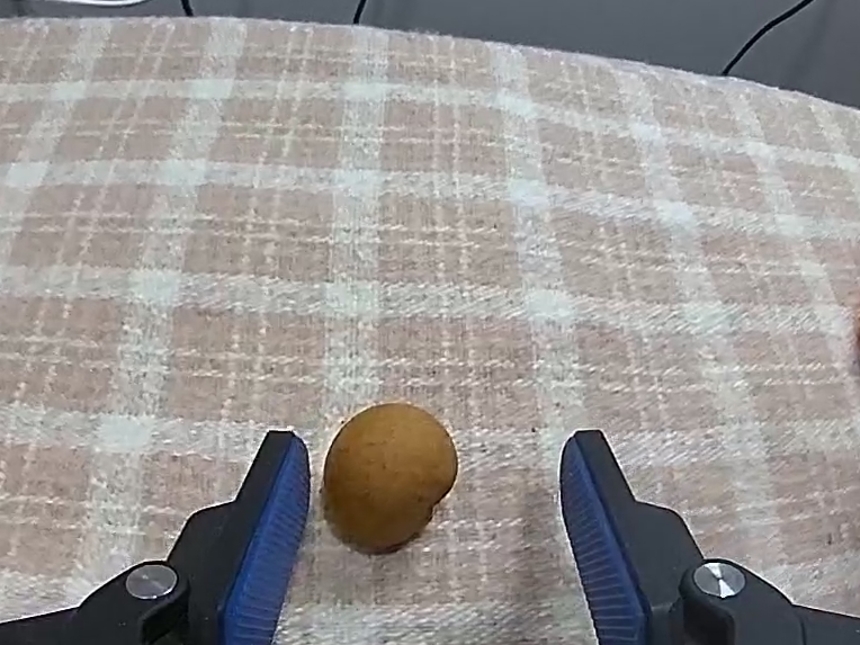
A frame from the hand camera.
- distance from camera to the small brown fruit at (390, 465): 12.1 centimeters
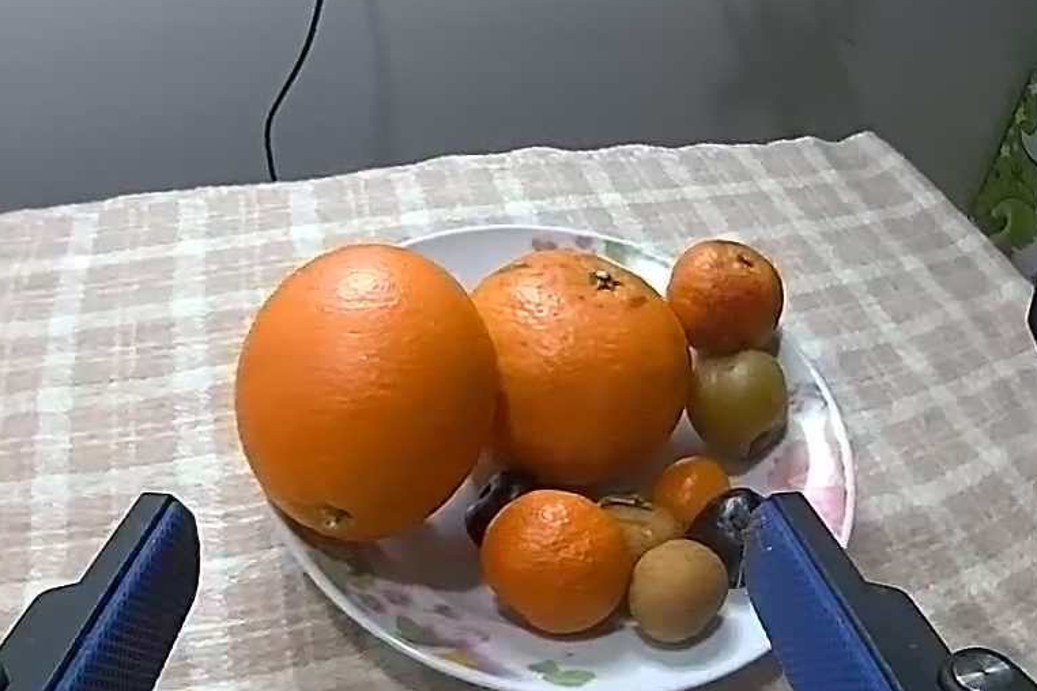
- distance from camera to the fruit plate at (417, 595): 19.9 centimeters
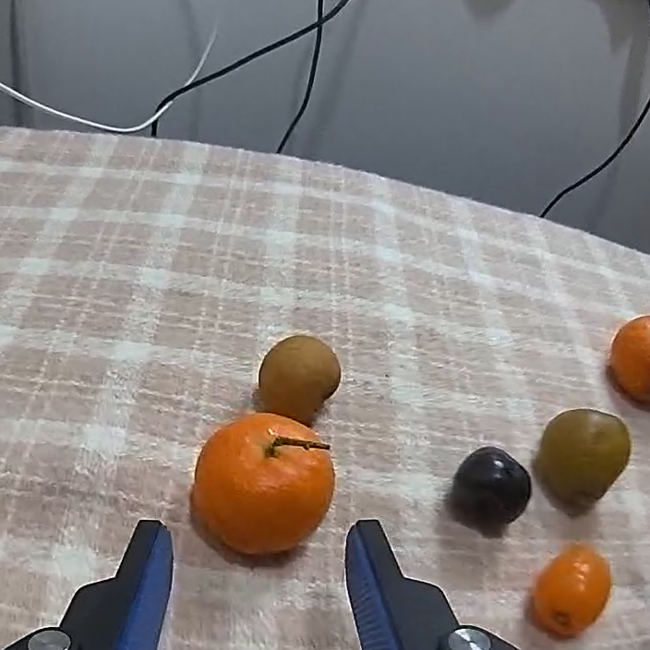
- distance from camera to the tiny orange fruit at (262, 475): 13.5 centimeters
